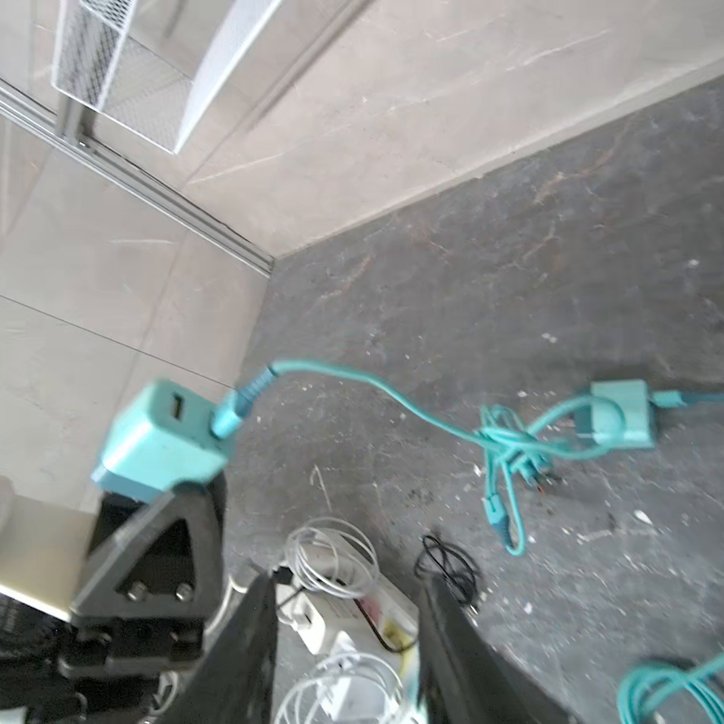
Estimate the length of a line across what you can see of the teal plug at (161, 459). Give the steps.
Real size ≈ 5.0 cm
Edge pixels: (141, 501), (195, 393)
Apparent size = sqrt((195 - 141)^2 + (501 - 393)^2) = 121 px
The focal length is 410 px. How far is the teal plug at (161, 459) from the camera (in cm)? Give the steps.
Distance from the camera = focal length * real size / apparent size = 410 * 5.0 / 121 = 16.9 cm
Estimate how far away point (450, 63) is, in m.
0.424
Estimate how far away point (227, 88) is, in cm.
54.6
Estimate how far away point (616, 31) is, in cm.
35.5
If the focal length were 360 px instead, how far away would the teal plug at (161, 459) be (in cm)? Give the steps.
Distance from the camera = focal length * real size / apparent size = 360 * 5.0 / 121 = 14.9 cm
